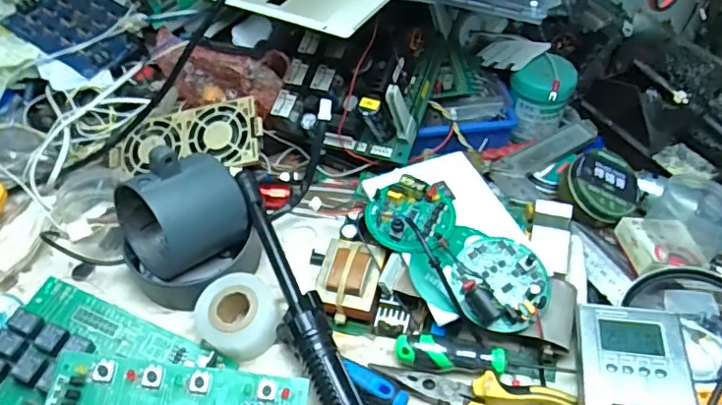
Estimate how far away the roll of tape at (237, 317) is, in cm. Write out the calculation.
Endpoints: (238, 272), (238, 361)
Physical size ≈ 6.8 cm
Size in pixels = 361 - 272 = 89 px
Focal length ≈ 580 px
Depth = focal length * physical size / size in pixels = 580 * 6.8 / 89 = 44.3 cm
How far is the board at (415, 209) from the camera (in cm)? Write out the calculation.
Endpoints: (362, 213), (456, 213)
Physical size ≈ 7.6 cm
Size in pixels = 456 - 362 = 94 px
Depth = focal length * physical size / size in pixels = 580 * 7.6 / 94 = 46.9 cm
